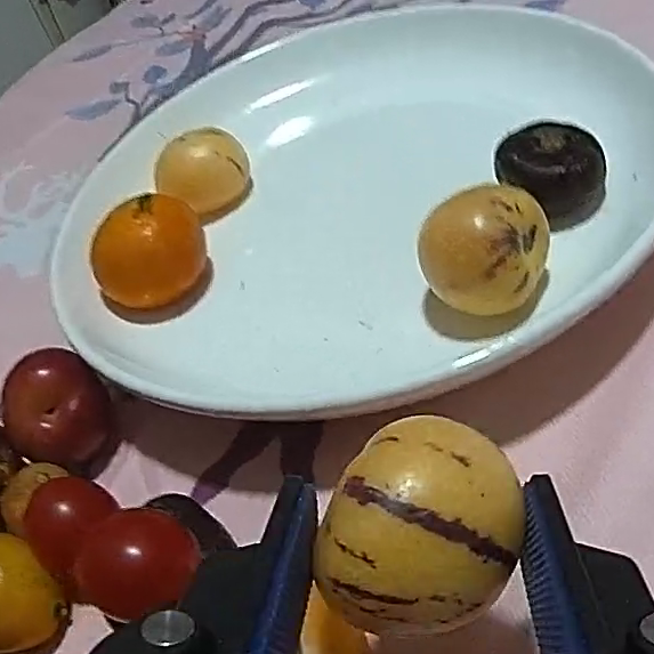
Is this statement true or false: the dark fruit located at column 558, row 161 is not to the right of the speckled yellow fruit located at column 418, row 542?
false
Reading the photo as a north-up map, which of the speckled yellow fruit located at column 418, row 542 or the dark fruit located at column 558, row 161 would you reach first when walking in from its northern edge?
the dark fruit
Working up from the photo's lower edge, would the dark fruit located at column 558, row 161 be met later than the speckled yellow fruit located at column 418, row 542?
yes
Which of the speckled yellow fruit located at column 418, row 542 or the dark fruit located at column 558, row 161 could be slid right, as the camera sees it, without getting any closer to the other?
the dark fruit
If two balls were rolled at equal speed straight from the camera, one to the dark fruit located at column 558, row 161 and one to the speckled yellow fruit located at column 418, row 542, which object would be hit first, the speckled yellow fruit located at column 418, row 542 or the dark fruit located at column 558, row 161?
the speckled yellow fruit
